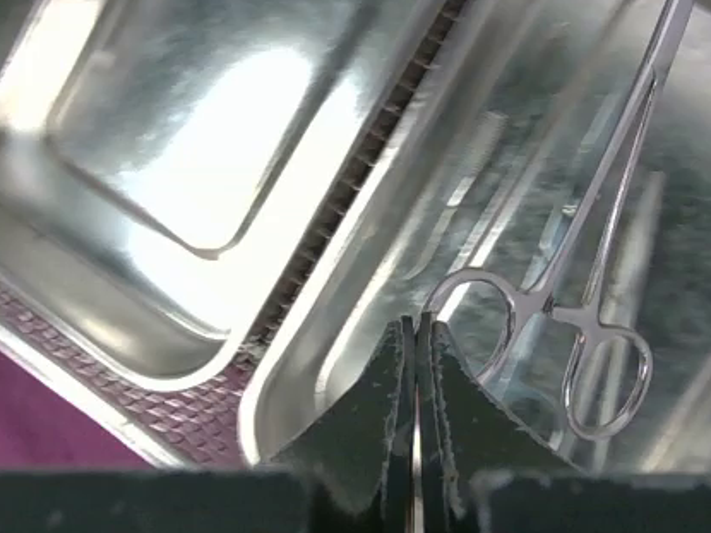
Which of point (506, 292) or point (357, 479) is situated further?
point (506, 292)

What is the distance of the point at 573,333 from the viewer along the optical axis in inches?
9.78

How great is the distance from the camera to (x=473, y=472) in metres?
0.077

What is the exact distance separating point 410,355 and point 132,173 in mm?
199

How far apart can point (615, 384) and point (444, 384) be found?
160mm

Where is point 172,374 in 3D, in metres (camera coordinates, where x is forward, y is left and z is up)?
(0.242, 0.057, -0.034)

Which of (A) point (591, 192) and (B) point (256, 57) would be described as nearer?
(A) point (591, 192)

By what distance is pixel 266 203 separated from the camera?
0.902 ft

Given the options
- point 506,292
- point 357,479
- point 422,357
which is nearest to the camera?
point 357,479

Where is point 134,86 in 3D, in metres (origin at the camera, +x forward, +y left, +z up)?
(0.286, 0.082, 0.068)

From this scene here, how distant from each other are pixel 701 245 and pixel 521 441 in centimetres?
18.0

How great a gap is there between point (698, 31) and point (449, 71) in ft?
0.297

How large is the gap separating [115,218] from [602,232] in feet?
0.594

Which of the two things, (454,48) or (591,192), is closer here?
(454,48)

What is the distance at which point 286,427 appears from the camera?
0.825 ft

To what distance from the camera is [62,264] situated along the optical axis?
28.9cm

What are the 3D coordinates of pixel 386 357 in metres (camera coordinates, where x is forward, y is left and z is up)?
(0.121, -0.005, -0.015)

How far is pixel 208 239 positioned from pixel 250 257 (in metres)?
0.018

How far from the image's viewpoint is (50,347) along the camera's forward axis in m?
0.238

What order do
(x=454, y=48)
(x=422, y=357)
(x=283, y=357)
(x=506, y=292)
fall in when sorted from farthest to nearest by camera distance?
(x=506, y=292) → (x=283, y=357) → (x=454, y=48) → (x=422, y=357)

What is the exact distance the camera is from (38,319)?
0.245 m

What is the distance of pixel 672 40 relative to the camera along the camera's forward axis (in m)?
0.234

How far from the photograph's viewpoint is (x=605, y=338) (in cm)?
24.5
